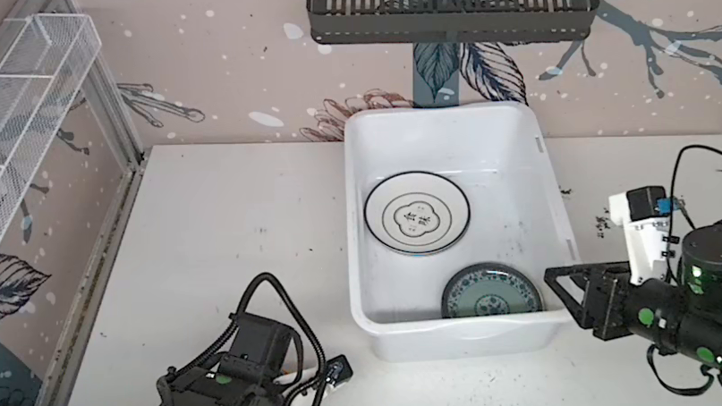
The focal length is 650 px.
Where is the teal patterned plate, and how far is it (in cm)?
(486, 289), 101.9 cm
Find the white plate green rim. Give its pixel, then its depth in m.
(409, 212), 1.111 m
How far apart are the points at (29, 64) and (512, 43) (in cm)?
74.2
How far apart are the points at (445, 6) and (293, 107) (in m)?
0.346
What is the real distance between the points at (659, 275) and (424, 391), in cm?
42.4
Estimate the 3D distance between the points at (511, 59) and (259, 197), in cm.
51.3
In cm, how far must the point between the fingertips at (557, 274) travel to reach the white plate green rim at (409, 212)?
43.9
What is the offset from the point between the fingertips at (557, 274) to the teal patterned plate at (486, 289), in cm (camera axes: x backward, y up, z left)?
-31.1, -5.7, 4.1
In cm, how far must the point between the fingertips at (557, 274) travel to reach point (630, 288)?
10.4
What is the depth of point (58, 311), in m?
1.059
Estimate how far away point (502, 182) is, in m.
1.176
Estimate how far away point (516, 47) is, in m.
1.126
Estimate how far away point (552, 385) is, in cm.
94.1
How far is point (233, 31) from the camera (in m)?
1.087
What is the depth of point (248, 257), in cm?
108.9
